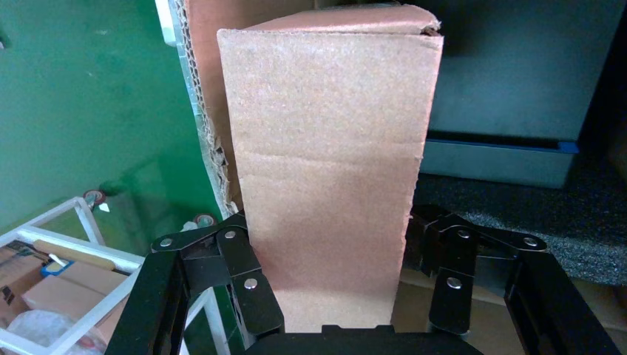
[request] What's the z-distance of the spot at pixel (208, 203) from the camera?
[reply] Roughly 63.4 centimeters from the viewpoint.
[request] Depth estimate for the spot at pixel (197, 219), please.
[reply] It's roughly 65.7 centimeters from the lens.
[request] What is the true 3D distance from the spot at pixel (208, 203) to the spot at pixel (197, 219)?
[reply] approx 5.1 centimeters
